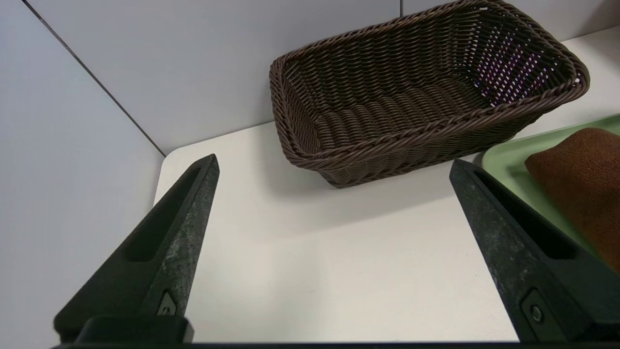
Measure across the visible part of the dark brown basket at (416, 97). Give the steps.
Physical size: about 29.8 cm
Opposite edges: (276, 131), (566, 47)
Apparent size = sqrt((566 - 276)^2 + (131 - 47)^2) = 302 px
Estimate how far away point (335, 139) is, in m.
0.422
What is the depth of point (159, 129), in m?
0.480
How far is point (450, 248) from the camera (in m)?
0.313
